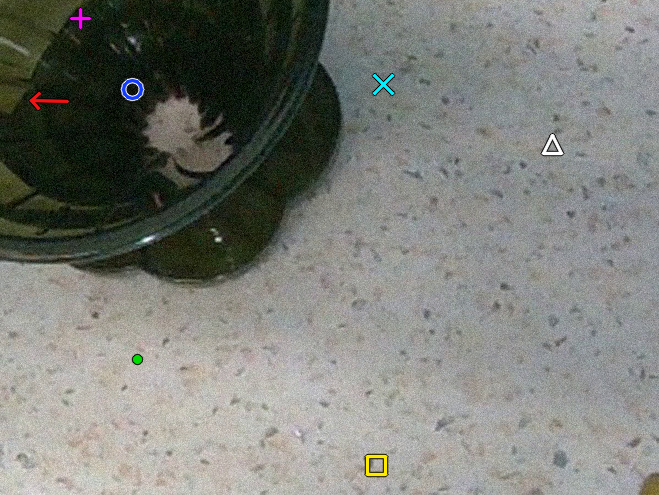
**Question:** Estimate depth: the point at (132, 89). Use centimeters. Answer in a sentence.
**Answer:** It's about 24.1 cm away.

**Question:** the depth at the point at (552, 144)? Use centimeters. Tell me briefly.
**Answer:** About 23.6 cm from the camera.

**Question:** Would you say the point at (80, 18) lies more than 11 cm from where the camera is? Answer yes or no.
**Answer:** yes

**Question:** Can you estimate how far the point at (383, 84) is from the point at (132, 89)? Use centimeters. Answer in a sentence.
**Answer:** It comes to 7.1 cm.

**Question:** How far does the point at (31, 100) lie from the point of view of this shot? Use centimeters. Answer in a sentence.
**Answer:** I'd estimate 21.7 cm.

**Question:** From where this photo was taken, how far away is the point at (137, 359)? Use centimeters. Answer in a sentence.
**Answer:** It's roughly 23.6 cm from the lens.

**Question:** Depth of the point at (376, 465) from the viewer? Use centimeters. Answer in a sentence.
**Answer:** That's 22.5 cm.

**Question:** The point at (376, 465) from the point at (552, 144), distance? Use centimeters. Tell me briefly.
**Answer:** Around 9.6 cm.

